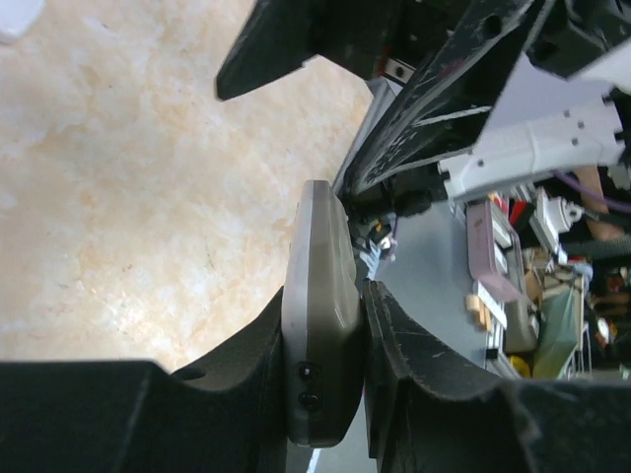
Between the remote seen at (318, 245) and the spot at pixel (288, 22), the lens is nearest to the remote seen at (318, 245).
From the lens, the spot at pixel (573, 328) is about 253.3 centimetres away.
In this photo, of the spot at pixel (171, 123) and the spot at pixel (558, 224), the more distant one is the spot at pixel (558, 224).
